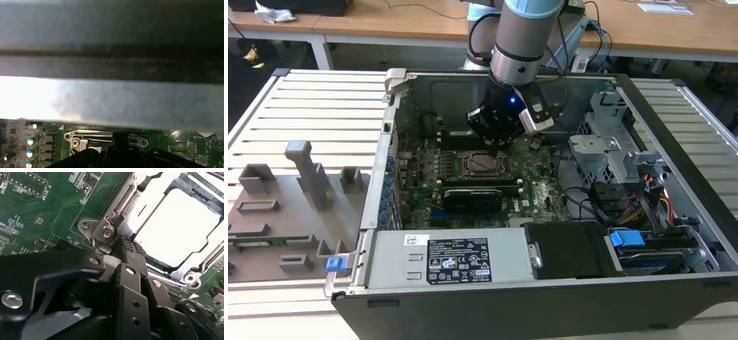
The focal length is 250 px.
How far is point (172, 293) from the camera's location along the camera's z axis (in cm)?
18.7

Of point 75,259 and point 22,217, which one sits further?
point 22,217

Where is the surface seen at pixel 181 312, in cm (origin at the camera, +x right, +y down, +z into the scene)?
(3.2, 2.6, 11.2)

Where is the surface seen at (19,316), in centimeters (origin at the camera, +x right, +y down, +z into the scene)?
(-2.5, 1.7, 6.6)

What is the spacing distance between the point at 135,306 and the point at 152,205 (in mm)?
71

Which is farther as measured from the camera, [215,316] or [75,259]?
[215,316]

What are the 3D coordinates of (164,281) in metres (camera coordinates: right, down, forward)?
(0.038, 0.018, 0.177)

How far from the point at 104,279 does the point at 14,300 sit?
0.154ft

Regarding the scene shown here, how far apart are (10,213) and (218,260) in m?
0.142

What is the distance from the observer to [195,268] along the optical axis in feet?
0.563

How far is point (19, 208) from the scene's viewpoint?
0.472 feet

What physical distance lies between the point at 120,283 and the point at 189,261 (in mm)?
78

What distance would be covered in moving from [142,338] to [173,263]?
96 mm

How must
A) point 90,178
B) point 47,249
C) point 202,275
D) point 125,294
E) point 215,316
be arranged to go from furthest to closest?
point 215,316, point 202,275, point 47,249, point 90,178, point 125,294

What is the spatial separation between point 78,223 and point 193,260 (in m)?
0.079

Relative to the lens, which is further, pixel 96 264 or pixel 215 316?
pixel 215 316

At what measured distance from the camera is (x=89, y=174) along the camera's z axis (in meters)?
0.136

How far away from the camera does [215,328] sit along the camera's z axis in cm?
10.9

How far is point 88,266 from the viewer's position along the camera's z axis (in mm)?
104

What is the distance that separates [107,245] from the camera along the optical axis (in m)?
0.157

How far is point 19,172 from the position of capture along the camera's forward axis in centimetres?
13.3

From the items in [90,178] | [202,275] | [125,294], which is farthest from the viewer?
[202,275]

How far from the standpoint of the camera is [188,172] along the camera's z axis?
0.446 ft
